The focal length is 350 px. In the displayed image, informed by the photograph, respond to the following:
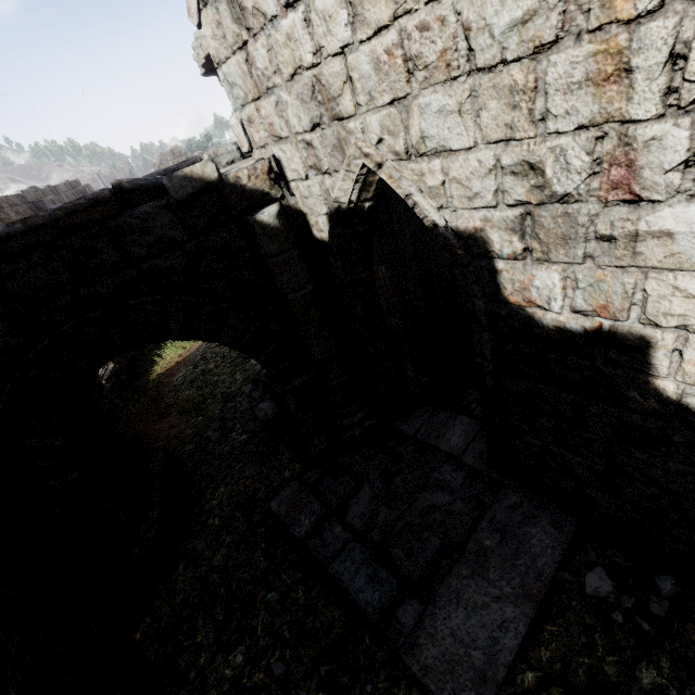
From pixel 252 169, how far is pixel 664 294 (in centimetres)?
386

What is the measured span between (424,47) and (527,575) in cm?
478

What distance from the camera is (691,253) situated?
1.94m

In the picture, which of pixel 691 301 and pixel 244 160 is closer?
pixel 691 301

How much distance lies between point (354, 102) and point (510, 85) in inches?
51.4

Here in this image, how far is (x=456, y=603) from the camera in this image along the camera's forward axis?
3.66m

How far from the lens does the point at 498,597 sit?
11.8ft

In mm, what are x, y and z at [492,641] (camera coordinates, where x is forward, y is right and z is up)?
(3338, 1393, -2822)

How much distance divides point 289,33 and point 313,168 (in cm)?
108

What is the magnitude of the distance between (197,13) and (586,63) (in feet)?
12.4

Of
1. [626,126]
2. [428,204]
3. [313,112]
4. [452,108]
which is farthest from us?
[313,112]

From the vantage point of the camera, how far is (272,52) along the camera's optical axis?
3168 mm

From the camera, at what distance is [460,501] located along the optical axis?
4.54 metres

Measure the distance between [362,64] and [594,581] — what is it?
5.18 meters

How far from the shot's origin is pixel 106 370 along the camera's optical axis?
1200 centimetres

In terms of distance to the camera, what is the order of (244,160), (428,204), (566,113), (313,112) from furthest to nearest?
1. (244,160)
2. (313,112)
3. (428,204)
4. (566,113)

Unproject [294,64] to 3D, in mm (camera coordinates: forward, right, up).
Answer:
(3068, -465, 2498)

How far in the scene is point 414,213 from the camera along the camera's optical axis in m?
4.49

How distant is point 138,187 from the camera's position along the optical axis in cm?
364

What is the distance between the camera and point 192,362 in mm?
12195

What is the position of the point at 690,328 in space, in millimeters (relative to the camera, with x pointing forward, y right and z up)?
(2156, 2126, 118)

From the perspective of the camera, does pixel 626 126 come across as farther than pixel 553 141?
No

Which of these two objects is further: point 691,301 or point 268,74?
point 268,74
